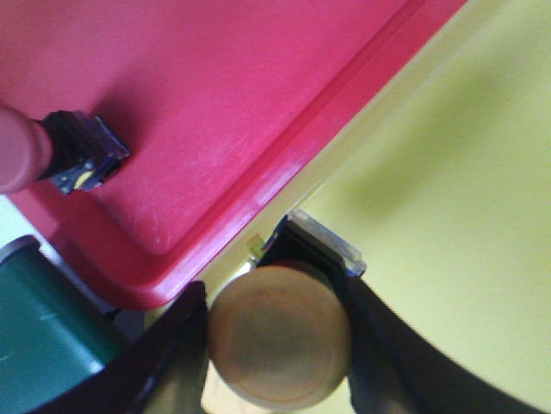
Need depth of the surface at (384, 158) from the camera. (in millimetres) roughly 230 mm
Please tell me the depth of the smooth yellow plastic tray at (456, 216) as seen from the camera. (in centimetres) roughly 22.5 cm
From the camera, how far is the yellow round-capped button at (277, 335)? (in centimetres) roughly 9.5 cm
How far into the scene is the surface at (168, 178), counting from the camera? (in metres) roughly 0.253 m
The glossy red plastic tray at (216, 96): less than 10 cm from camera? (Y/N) N
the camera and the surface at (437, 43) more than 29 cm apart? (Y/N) N
